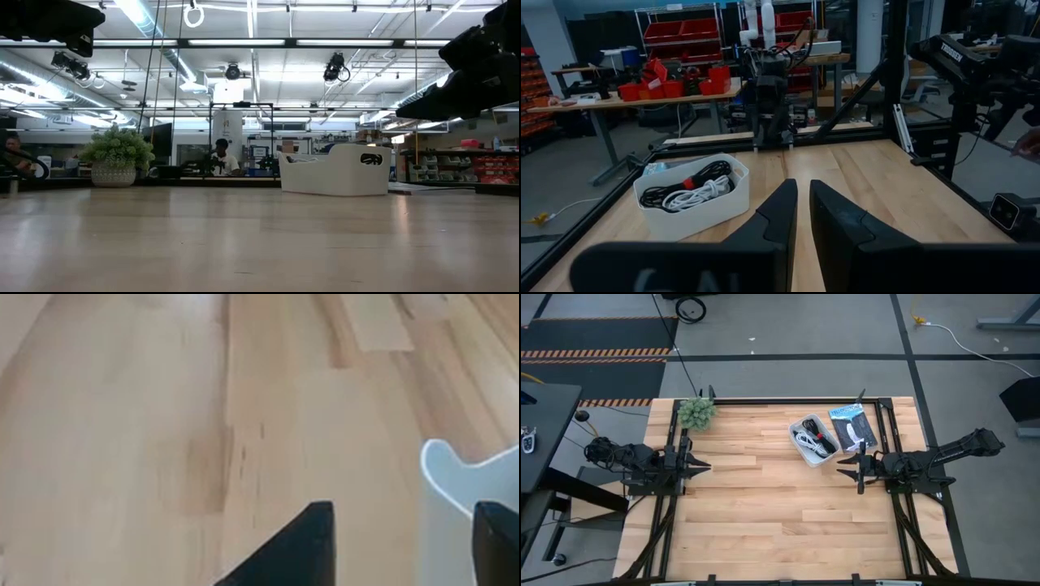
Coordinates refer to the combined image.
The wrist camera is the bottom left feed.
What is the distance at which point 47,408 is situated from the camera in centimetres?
36.1

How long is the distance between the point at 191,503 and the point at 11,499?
0.08 meters

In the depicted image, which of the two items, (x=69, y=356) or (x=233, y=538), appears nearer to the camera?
(x=233, y=538)

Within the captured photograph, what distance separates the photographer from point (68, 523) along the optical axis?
0.29m

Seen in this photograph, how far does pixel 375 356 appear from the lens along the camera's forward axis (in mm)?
415

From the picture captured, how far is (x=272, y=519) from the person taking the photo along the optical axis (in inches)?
11.34

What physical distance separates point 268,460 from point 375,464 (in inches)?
2.23

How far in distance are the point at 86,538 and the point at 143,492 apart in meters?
0.04

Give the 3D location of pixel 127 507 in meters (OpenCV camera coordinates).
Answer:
(-0.060, 0.031, 0.296)

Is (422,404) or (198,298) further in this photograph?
(198,298)

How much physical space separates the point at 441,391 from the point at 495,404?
0.116ft

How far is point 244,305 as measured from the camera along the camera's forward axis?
474mm

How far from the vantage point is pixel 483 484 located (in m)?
0.24

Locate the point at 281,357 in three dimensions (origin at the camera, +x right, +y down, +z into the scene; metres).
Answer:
(0.016, -0.056, 0.411)

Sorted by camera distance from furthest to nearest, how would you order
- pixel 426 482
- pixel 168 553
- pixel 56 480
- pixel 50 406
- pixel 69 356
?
pixel 69 356 > pixel 50 406 > pixel 56 480 > pixel 168 553 > pixel 426 482

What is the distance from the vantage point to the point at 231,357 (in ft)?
1.34

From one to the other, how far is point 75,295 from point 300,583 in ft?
1.49

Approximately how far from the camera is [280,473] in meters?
0.31

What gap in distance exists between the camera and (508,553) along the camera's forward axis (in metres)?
0.09

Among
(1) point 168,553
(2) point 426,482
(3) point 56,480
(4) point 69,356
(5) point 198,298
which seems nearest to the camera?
(2) point 426,482

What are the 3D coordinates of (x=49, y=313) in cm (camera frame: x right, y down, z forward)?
(-14.8, -9.1, 45.7)

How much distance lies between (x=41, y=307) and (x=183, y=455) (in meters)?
0.21

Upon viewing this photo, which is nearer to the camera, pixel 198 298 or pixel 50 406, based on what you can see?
pixel 50 406
